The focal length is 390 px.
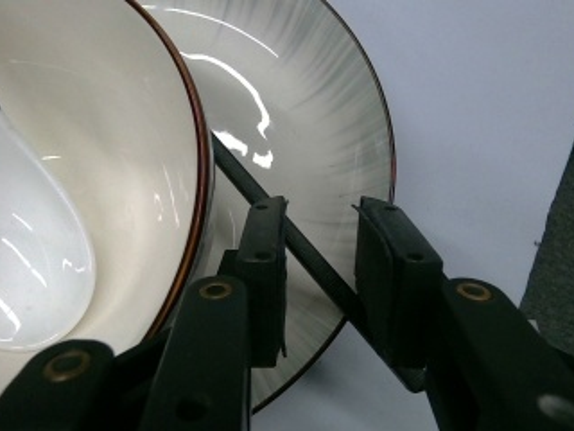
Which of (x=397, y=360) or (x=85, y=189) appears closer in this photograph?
(x=397, y=360)

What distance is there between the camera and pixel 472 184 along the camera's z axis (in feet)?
0.51

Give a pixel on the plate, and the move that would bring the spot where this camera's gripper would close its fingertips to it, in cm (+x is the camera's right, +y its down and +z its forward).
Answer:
(313, 117), offset (0.0, -4.2, 3.0)

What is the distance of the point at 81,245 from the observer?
11.8cm

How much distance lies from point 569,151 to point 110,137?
17.8 cm

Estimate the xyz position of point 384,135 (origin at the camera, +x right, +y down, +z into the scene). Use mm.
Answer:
(32, -26, 126)

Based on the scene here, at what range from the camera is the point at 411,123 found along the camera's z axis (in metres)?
0.16

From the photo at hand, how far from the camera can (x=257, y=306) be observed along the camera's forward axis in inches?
2.96

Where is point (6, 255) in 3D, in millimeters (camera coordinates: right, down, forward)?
(-81, 12, 112)

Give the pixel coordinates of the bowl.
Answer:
(115, 117)

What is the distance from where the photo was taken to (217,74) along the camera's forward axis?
0.504ft

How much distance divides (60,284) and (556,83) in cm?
20.8

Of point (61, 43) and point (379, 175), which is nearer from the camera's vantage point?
point (61, 43)

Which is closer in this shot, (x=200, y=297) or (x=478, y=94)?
(x=200, y=297)

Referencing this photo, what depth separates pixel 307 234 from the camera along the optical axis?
137 millimetres

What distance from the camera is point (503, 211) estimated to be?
15.3 cm

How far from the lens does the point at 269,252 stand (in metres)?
0.08

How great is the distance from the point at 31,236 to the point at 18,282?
0.01 m
